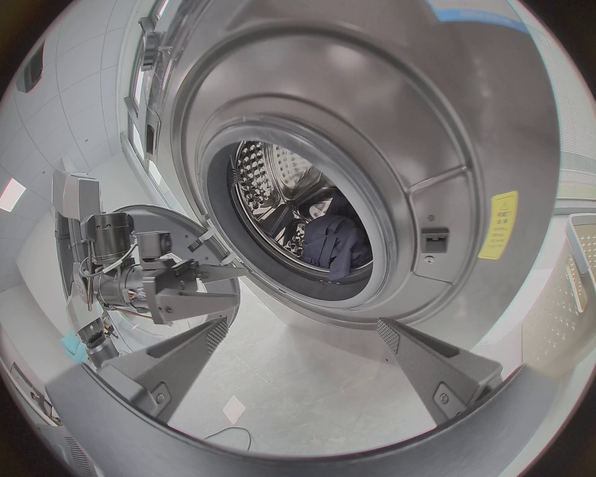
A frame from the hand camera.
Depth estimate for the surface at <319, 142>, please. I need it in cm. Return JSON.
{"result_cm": 10.6}

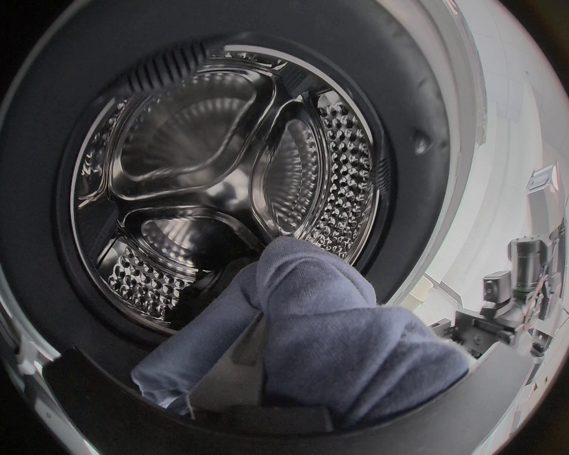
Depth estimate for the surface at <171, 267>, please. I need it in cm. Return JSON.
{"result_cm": 33.1}

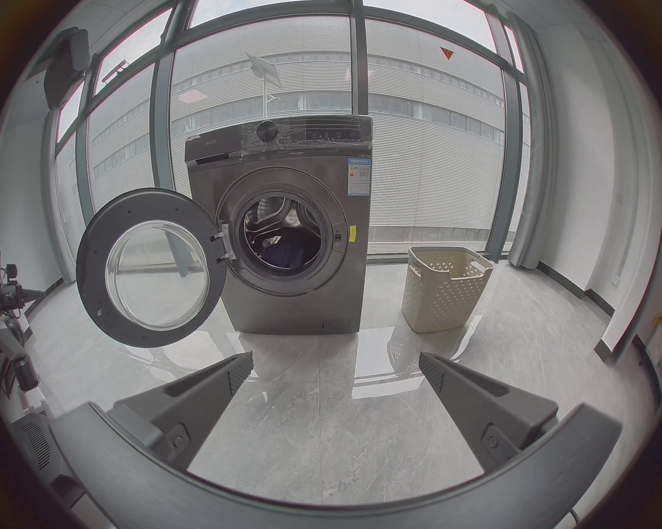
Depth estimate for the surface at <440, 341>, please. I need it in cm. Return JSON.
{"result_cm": 71.3}

